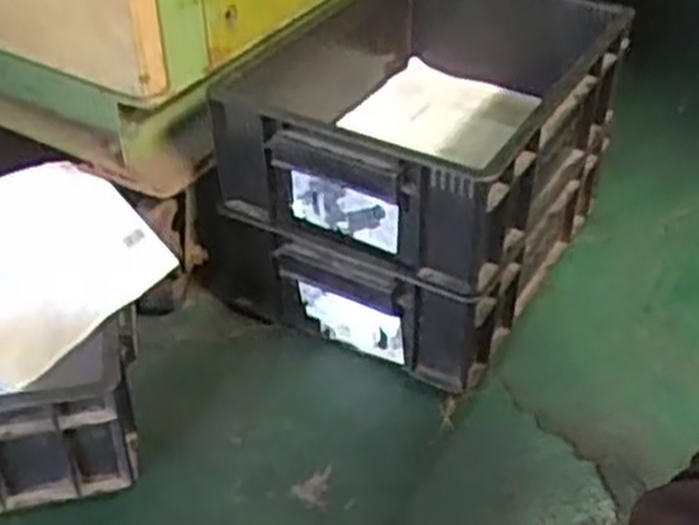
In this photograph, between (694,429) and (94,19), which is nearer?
(94,19)

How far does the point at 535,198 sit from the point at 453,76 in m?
0.241

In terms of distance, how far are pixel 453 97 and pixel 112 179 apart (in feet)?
1.185

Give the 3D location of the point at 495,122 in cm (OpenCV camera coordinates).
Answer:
(14.2, -13.6, 91.6)

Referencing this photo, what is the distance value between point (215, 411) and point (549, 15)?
0.572 meters

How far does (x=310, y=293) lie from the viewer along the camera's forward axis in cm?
80.7

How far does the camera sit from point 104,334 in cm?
68.7

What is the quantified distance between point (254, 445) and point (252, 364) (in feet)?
0.315

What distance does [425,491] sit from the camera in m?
0.713

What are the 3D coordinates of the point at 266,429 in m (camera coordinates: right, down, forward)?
(-0.067, 0.135, 0.765)

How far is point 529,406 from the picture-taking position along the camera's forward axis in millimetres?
786

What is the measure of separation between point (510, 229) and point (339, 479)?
0.241 m

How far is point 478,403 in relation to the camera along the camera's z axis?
780mm

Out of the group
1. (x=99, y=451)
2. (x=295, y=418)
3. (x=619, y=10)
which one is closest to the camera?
(x=99, y=451)

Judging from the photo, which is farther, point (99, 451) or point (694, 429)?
point (694, 429)

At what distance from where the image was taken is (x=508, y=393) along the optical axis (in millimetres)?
790

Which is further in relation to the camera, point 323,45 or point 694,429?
point 323,45

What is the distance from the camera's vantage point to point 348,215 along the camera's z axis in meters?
0.740

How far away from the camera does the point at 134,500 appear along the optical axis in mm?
707

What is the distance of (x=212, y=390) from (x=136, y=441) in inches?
3.32

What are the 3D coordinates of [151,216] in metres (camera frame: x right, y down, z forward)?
(-0.168, -0.039, 0.821)

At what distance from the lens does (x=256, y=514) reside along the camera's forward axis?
70.8 centimetres

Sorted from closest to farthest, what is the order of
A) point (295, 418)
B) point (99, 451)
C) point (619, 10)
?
1. point (99, 451)
2. point (295, 418)
3. point (619, 10)
